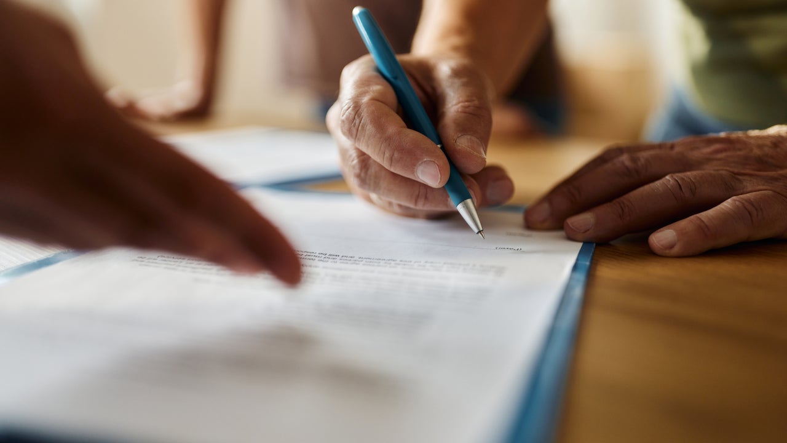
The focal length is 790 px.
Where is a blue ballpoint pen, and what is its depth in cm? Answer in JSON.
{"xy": [412, 109], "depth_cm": 37.7}
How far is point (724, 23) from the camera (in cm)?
55.6
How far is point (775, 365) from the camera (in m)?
0.25
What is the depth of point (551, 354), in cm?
25.2
